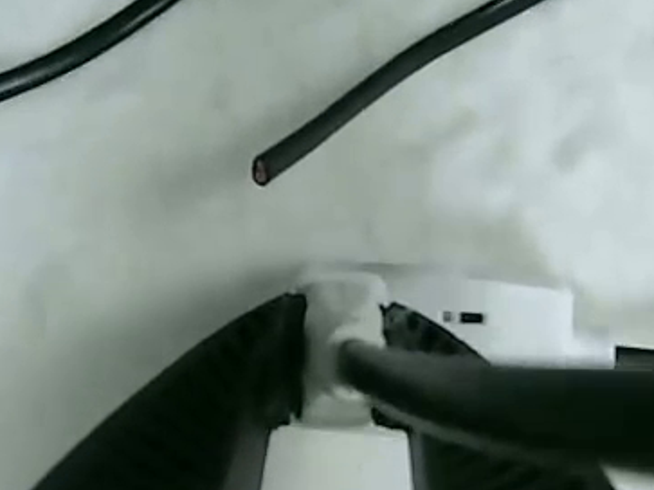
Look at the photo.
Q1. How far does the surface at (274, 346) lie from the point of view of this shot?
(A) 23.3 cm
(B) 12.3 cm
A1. B

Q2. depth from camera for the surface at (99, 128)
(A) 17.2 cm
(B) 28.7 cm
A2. A

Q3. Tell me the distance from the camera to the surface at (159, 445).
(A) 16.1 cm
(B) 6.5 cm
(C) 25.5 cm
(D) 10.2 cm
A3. D

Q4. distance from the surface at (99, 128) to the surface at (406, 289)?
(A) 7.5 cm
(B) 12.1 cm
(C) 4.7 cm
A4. A

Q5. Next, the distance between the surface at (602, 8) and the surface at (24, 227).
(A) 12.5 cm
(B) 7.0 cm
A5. A

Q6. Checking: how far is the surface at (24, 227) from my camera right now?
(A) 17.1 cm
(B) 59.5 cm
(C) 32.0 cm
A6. A

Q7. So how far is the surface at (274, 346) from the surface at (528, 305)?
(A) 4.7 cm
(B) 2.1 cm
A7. A

